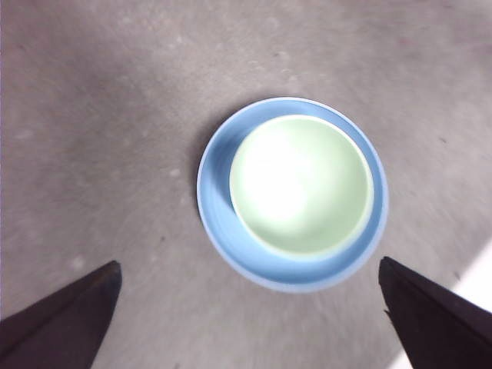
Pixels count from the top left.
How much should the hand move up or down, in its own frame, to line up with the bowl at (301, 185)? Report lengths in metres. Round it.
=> 0.06 metres down
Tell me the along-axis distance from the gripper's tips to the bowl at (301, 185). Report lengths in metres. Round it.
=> About 0.26 metres
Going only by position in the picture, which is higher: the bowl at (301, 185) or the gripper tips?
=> The bowl at (301, 185)
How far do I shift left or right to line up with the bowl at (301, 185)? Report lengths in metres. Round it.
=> 0.05 metres right
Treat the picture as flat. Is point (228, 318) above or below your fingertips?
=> Below
